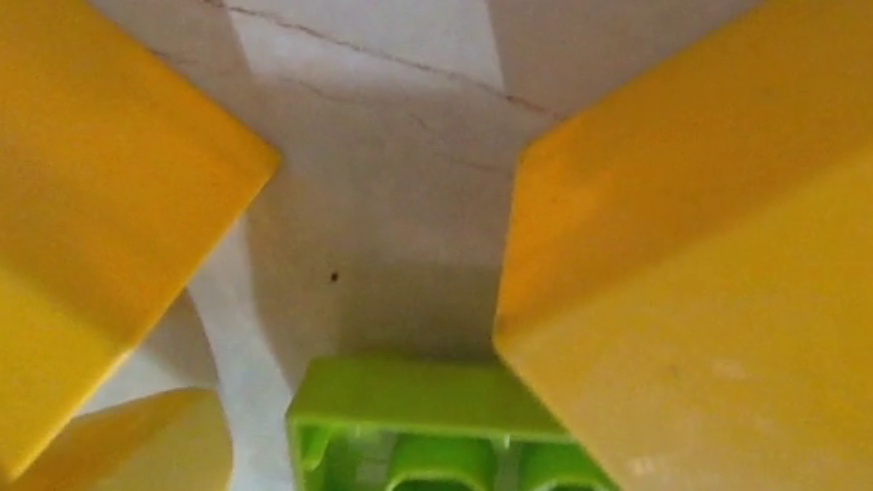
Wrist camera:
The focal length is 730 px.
Q1. State the distance between the gripper fingertips and the yellow-orange brick at 801,259.
A1. My estimate: 56 mm.

Q2. How far off is the upturned green brick at 478,490 from whoever took this picture?
A2. Approximately 83 mm.

